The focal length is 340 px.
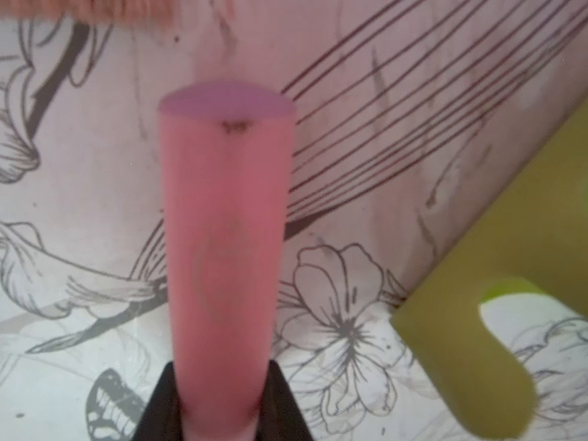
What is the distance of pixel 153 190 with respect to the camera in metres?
0.08

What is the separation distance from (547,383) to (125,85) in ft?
0.48

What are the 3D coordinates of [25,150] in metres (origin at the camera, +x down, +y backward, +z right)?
(-0.015, -0.066, -0.061)

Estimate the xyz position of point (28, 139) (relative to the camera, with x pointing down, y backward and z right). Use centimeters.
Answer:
(-1.7, -6.6, -5.9)

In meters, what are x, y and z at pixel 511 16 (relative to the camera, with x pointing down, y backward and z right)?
(-0.040, -0.080, 0.044)

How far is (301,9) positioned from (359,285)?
66 mm

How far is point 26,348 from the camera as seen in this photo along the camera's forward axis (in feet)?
0.28

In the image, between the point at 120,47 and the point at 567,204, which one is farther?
the point at 567,204

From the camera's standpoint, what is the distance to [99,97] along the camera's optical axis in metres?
0.07

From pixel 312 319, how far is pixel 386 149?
4.7 cm

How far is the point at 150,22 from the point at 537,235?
0.295ft

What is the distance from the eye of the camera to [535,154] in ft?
0.31

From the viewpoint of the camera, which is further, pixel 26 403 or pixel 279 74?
pixel 26 403

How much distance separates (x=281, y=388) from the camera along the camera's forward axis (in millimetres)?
86

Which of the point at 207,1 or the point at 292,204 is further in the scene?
the point at 292,204

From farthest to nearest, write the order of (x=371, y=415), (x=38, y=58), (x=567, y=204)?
(x=371, y=415), (x=567, y=204), (x=38, y=58)

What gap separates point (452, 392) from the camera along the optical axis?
8.2 centimetres

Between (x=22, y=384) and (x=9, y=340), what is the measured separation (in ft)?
0.05

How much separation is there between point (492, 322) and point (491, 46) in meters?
0.07

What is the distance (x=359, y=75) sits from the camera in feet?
0.25

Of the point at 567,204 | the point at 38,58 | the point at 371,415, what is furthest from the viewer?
the point at 371,415

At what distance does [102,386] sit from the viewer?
97 millimetres

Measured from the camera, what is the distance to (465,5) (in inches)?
3.02
